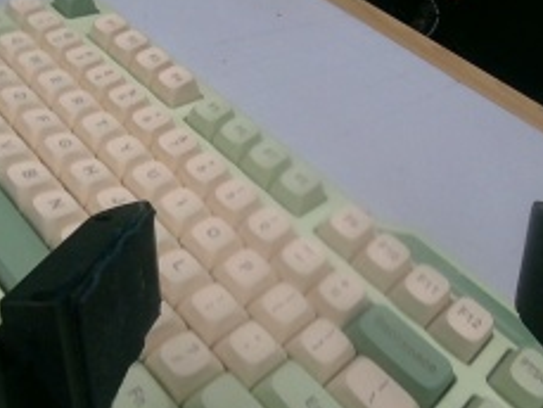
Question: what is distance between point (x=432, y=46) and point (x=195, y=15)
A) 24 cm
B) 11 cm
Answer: A

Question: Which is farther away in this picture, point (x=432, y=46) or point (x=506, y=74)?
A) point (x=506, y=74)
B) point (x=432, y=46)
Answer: A

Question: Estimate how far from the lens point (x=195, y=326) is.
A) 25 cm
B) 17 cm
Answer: B

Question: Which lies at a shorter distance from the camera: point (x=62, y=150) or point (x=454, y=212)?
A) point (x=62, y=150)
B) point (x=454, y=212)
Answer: A

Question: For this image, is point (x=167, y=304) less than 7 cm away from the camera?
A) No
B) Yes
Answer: A

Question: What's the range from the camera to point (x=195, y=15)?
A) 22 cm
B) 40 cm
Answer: B

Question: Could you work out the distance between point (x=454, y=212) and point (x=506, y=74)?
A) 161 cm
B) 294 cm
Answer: A

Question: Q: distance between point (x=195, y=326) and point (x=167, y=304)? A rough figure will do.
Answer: 1 cm.

